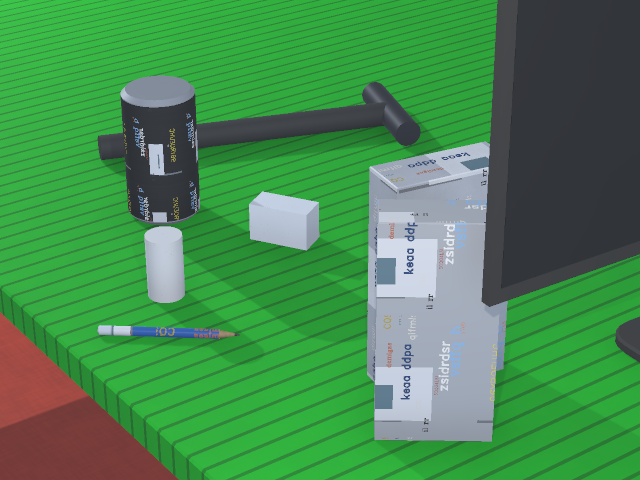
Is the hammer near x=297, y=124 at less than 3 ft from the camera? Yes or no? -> no
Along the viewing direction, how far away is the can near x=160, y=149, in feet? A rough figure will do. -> 4 ft
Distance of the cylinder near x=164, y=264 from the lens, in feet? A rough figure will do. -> 4 ft
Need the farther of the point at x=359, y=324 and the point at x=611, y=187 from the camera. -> the point at x=359, y=324
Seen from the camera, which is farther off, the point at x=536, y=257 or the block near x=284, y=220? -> the block near x=284, y=220
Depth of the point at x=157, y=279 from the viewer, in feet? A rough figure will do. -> 4 ft
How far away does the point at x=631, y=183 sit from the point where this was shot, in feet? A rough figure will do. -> 3 ft
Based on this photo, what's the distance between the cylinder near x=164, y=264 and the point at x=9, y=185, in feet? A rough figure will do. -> 1 ft
